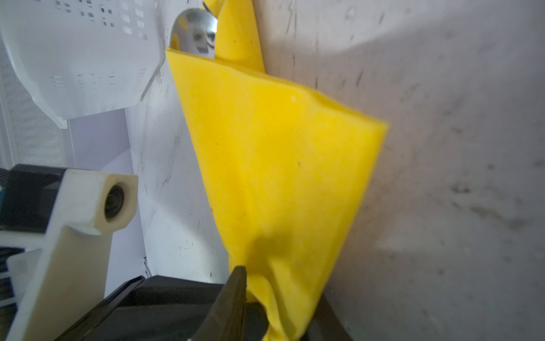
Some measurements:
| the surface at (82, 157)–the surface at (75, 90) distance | 43.9 cm |
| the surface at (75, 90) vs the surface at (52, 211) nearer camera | the surface at (52, 211) |
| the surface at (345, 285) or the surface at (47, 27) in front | the surface at (345, 285) |
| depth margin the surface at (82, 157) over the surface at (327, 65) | 45.1 cm |
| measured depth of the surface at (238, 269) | 8.8 cm |
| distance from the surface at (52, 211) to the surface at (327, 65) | 13.3 cm |
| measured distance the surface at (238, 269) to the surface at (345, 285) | 4.6 cm |
